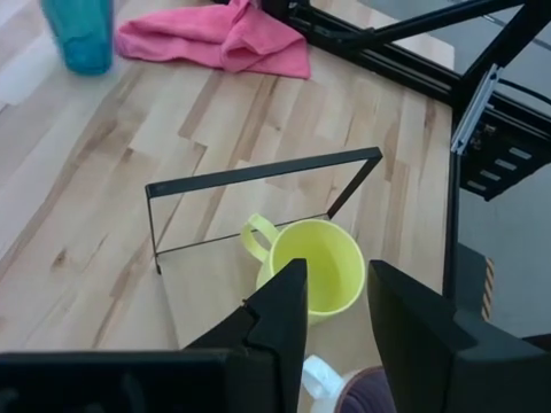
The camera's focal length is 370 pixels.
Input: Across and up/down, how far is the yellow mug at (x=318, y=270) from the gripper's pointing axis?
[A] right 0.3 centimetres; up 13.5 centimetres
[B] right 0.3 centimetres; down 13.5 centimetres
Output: B
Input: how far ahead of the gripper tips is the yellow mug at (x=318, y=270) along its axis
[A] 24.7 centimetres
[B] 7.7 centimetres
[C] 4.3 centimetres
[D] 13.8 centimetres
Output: A
